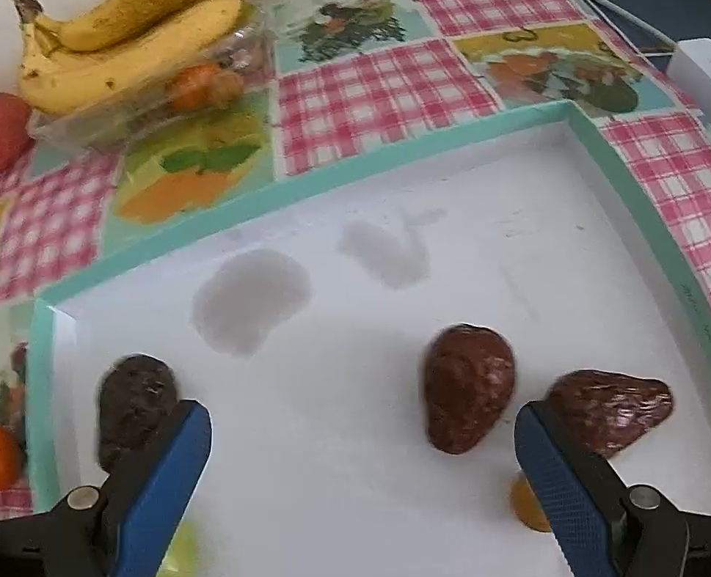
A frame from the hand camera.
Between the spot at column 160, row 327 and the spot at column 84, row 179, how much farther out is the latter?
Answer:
76 mm.
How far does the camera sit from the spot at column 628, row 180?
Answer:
169 mm.
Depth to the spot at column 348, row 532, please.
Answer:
156 mm.
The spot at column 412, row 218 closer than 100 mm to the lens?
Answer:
No.
